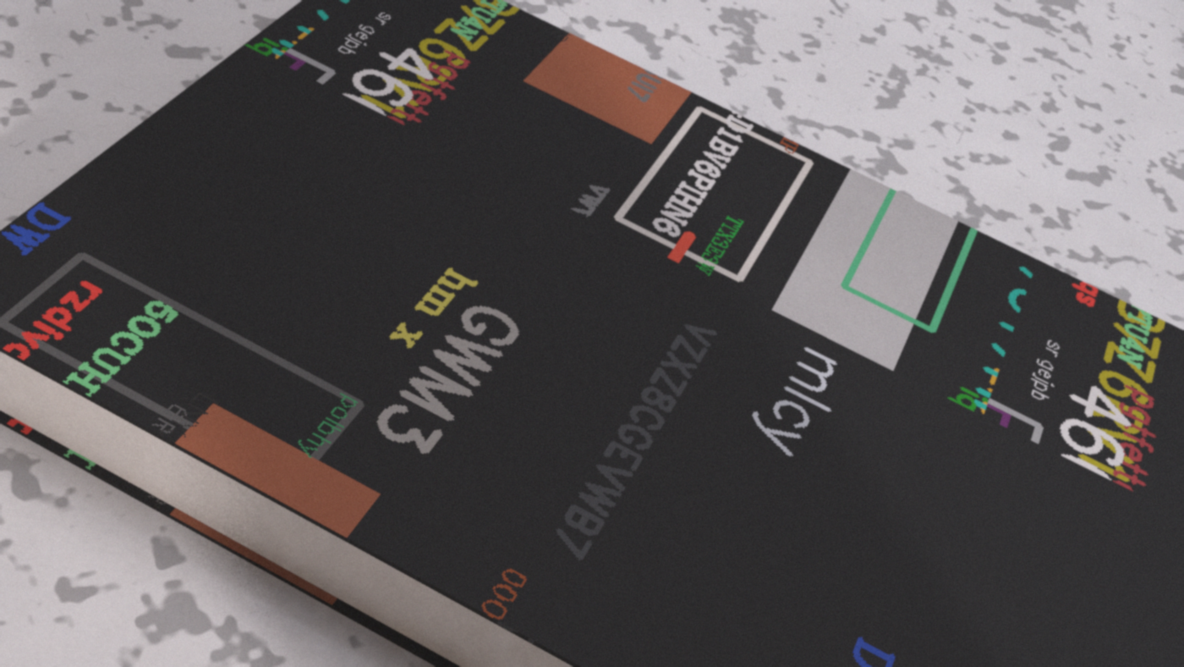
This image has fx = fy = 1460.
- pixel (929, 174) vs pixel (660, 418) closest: Pixel (660, 418)
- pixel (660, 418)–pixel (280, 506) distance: 6 cm
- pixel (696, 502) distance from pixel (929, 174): 14 cm
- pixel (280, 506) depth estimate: 21 cm
